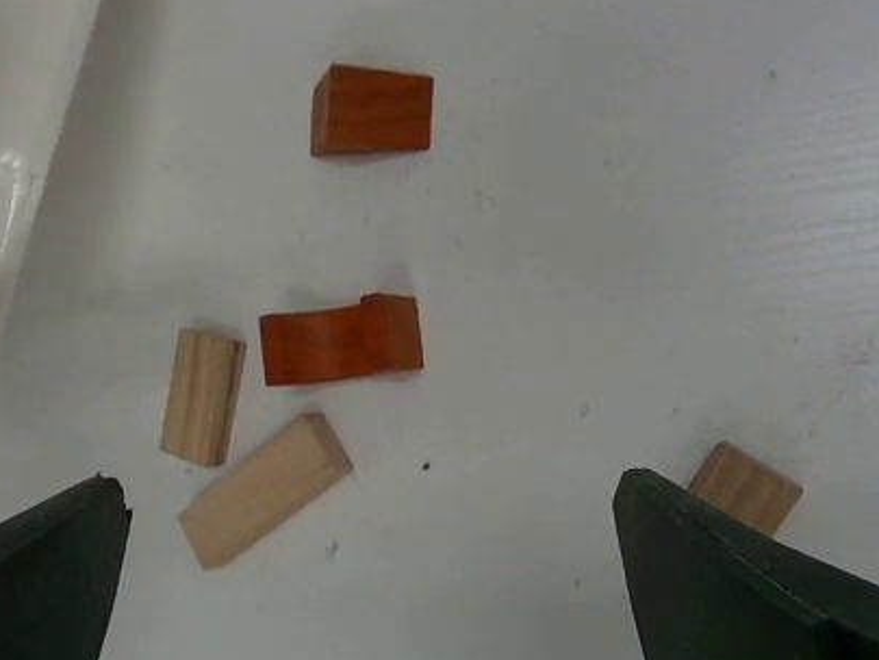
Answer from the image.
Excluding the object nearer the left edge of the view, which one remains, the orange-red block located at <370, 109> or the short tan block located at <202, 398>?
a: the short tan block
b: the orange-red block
b
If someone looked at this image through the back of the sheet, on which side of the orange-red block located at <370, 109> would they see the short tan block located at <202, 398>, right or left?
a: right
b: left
a
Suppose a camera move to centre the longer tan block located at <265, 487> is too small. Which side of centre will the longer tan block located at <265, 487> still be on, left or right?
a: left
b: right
a
